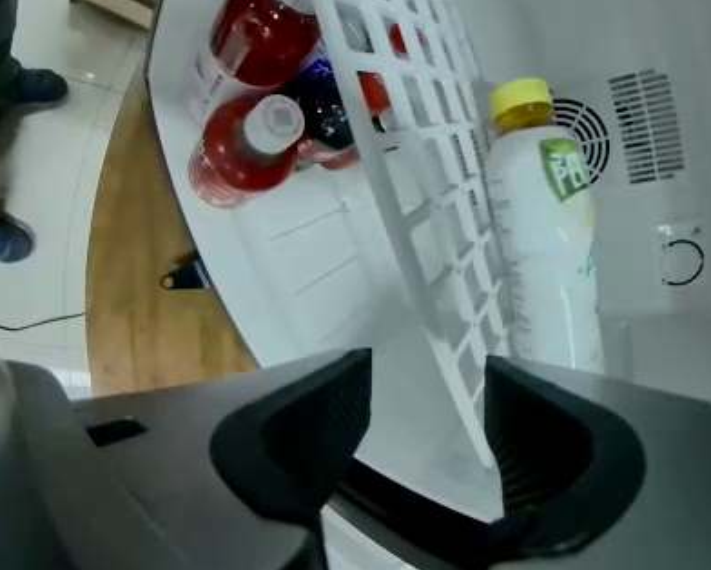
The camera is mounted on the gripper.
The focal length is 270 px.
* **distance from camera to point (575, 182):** 10 cm.
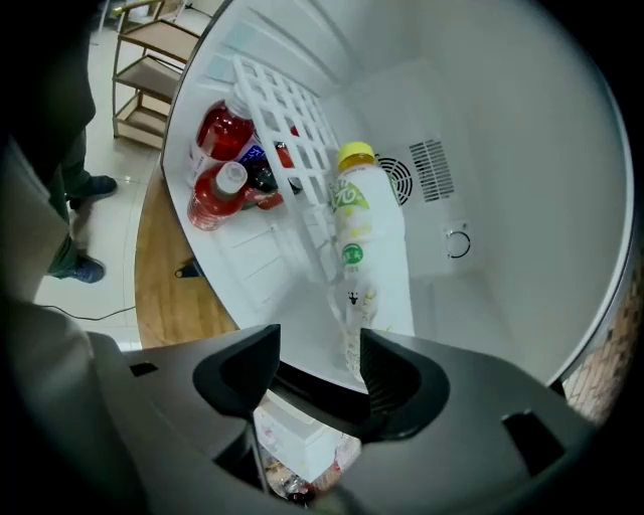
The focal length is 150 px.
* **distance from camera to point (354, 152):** 13 cm.
